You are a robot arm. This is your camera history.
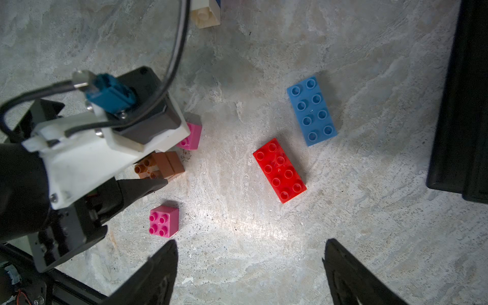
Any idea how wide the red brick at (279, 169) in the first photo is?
3.1 centimeters

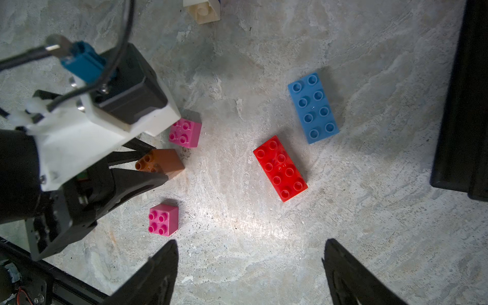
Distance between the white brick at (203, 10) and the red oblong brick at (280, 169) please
18.9 centimeters

